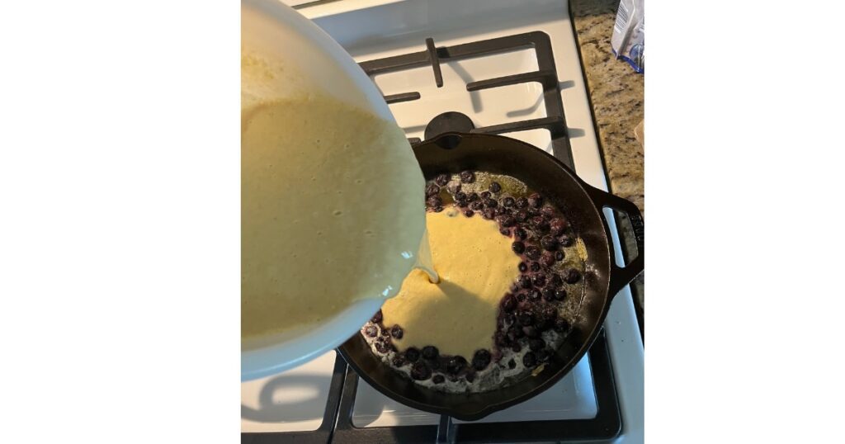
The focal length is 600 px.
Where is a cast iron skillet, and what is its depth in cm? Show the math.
Pixel: (583, 227)
Opposite edges: (449, 414), (568, 168)
Span in pixels = √((568 − 449)² + (414 − 168)²) = 273 px
Real span ≈ 30.0 cm
Distance = focal length × real span / span in pixels = 600 × 30.0 / 273 = 65.9 cm
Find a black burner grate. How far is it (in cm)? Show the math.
Pixel: (484, 49)
Opposite edges: (359, 63), (562, 102)
Span in pixels = √((562 − 359)² + (102 − 63)²) = 207 px
Real span ≈ 27.9 cm
Distance = focal length × real span / span in pixels = 600 × 27.9 / 207 = 80.9 cm
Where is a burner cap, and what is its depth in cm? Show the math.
Pixel: (448, 125)
Opposite edges: (425, 129), (470, 120)
Span in pixels = √((470 − 425)² + (129 − 120)²) = 46 px
Real span ≈ 6.3 cm
Distance = focal length × real span / span in pixels = 600 × 6.3 / 46 = 82.2 cm
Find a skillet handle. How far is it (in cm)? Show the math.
Pixel: (639, 238)
Opposite edges: (612, 195), (630, 282)
Span in pixels = √((630 − 612)² + (282 − 195)²) = 89 px
Real span ≈ 9.0 cm
Distance = focal length × real span / span in pixels = 600 × 9.0 / 89 = 60.7 cm
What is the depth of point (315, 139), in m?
0.479
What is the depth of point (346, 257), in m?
0.446
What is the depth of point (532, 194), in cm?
73.9
